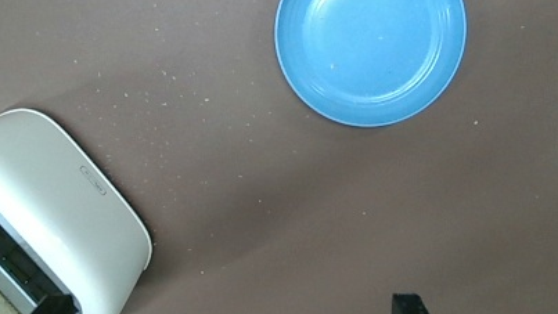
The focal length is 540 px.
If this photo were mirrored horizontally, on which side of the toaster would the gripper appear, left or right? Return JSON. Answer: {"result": "left"}
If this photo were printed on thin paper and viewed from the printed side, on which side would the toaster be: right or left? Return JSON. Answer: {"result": "left"}
